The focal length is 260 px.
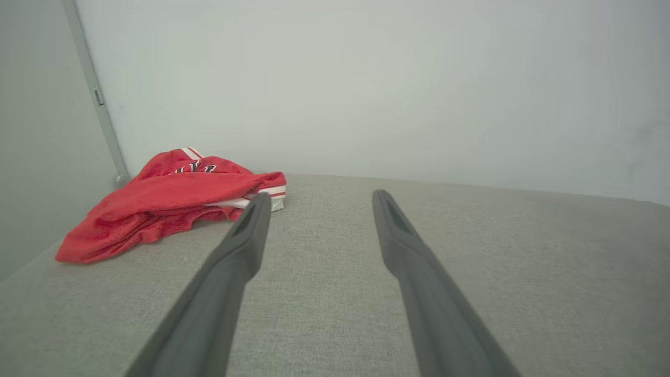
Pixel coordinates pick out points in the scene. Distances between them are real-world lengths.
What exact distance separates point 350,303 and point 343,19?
0.539 m

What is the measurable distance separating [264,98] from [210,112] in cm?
14.5

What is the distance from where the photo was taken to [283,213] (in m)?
0.356

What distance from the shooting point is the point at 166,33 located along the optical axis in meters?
0.551

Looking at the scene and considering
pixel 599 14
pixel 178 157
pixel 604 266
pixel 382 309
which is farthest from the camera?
pixel 599 14

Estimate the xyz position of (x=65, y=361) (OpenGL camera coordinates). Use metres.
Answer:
(-0.210, -0.141, -0.182)

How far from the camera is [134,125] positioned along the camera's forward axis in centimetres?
65.2

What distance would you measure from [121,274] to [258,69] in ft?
1.573

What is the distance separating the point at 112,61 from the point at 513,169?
1.031m

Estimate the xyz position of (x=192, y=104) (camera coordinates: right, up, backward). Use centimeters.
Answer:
(-34.6, 18.9, -62.0)

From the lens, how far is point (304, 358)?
19.4cm

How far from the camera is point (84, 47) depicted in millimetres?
553

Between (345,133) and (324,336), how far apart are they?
494 mm

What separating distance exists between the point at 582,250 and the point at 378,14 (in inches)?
20.97

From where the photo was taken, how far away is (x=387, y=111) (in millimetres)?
606

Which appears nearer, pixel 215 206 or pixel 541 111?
pixel 215 206

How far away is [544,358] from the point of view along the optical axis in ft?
0.647

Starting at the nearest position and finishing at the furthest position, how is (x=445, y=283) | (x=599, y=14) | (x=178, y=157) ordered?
(x=445, y=283) → (x=178, y=157) → (x=599, y=14)

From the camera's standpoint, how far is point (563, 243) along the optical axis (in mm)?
322

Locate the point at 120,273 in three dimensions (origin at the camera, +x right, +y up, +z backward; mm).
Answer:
(-222, -96, -256)

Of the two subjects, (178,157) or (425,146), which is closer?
(178,157)

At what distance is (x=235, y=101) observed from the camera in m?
0.613

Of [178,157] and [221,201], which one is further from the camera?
[178,157]
